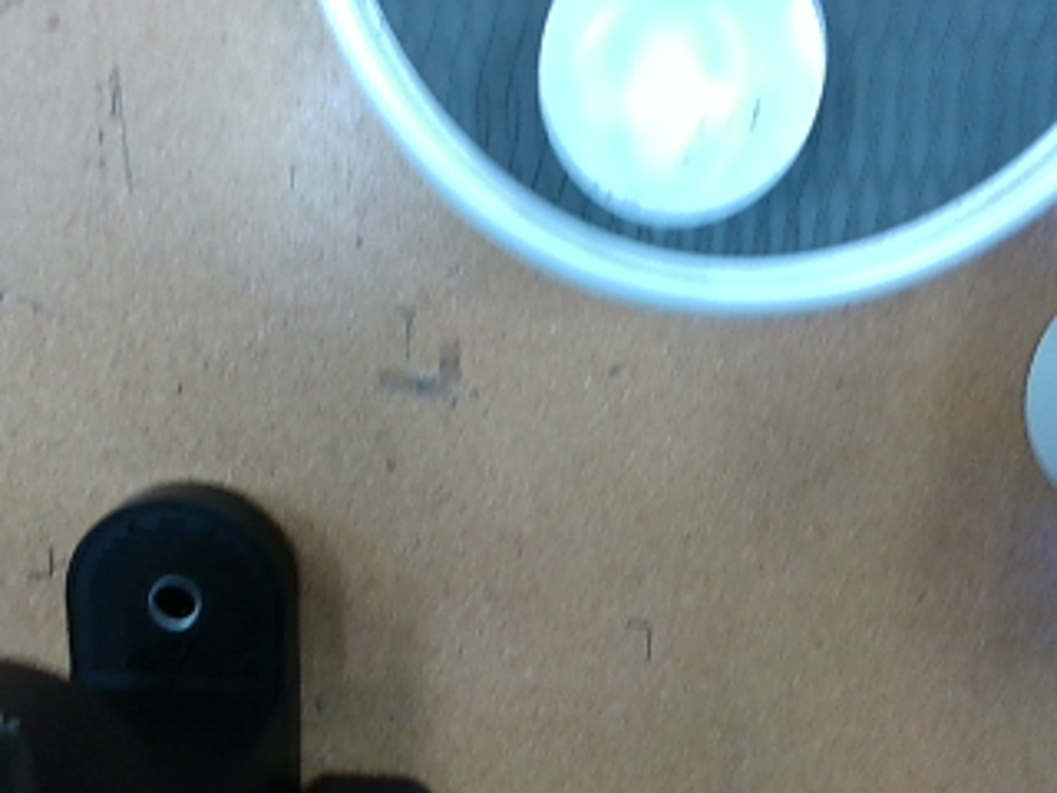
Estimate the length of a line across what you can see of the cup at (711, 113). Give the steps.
True span ≈ 7.2 cm
Edges: (543, 113), (814, 113)
Span in pixels = 814 − 543 = 271 px
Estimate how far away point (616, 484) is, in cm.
55.6
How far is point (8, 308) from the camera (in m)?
0.542
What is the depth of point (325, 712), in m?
0.592
